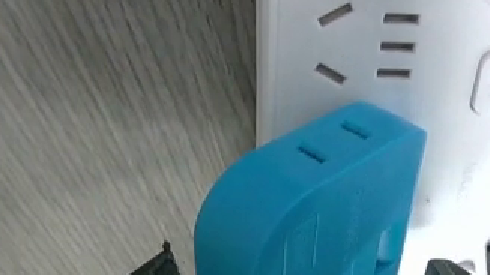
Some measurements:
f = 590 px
How far off are the gripper fingertips from the blue plastic plug seen at column 310, row 251? Give it in centimetres. Round it. Approximately 4 cm.
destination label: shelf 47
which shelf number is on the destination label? shelf 47
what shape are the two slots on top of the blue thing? thin little rectangles
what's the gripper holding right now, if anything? it doesn't look like it's gripping anything yet, but there's a blue plastic plug between its dark tips.
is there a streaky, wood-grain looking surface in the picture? yes, there's a greyish-brown streaky surface on the left.
